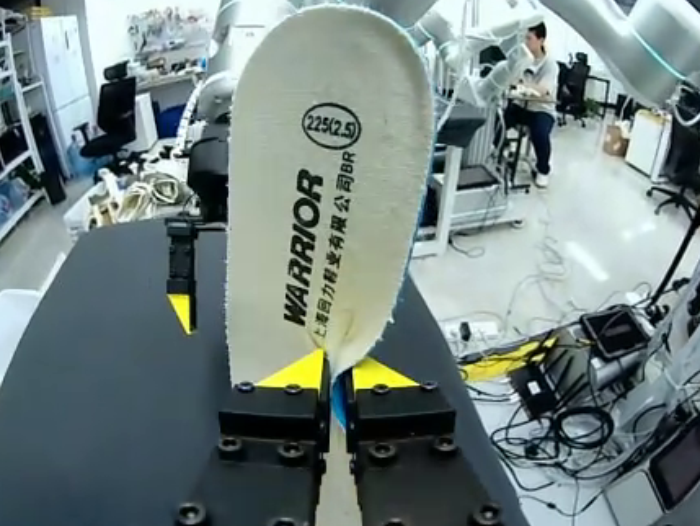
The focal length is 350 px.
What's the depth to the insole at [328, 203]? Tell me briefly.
Measured from the camera, the insole at [328, 203] is 10 cm away.

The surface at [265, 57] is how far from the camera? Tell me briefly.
The distance between the lens and the surface at [265, 57] is 9 cm.

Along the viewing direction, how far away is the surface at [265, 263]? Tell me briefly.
In camera coordinates, the surface at [265, 263] has a depth of 11 cm.

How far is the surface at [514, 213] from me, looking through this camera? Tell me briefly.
The distance between the lens and the surface at [514, 213] is 198 cm.

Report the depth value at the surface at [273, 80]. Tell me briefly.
Seen from the camera, the surface at [273, 80] lies at a depth of 9 cm.

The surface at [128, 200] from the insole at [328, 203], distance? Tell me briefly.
The estimated distance from the insole at [328, 203] to the surface at [128, 200] is 135 cm.

